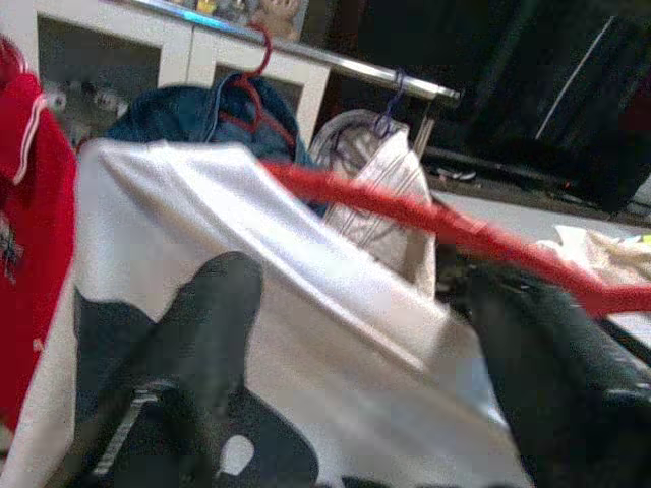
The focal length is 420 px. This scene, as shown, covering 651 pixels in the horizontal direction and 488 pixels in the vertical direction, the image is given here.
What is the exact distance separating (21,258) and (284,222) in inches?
20.34

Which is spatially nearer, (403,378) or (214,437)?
(214,437)

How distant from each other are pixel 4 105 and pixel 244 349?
1.620 feet

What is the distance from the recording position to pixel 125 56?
2.933 ft

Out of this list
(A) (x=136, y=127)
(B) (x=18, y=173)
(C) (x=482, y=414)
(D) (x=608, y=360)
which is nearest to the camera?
(D) (x=608, y=360)

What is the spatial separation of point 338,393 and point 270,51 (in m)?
0.535

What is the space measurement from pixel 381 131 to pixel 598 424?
0.660 m

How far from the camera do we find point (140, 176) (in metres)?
0.118

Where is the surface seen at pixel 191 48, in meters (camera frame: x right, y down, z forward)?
(-0.308, -0.438, 0.922)

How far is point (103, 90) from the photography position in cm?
98.1

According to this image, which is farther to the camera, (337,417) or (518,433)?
(337,417)

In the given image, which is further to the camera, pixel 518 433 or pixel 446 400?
pixel 446 400

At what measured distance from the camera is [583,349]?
0.213ft

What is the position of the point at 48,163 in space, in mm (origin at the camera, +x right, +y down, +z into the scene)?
(-296, -84, 432)

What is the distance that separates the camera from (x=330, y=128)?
74.1 centimetres

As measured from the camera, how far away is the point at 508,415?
0.077 m

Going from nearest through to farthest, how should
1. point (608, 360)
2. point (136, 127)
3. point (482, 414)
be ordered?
1. point (608, 360)
2. point (482, 414)
3. point (136, 127)

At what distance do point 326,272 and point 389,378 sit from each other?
0.033 m

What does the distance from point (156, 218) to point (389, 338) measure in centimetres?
7.5

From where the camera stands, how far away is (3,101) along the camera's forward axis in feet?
1.398

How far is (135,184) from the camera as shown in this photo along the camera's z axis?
0.119 metres

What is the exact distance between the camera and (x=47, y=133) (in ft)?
1.383

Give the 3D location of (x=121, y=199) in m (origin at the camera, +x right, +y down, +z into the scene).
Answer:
(-0.061, -0.013, 0.121)
